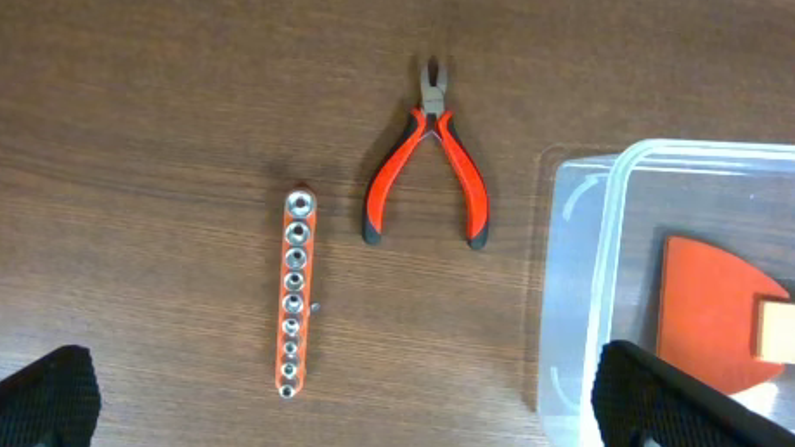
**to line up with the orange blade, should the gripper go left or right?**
right

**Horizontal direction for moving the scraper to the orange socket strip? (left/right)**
left

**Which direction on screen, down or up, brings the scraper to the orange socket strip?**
up

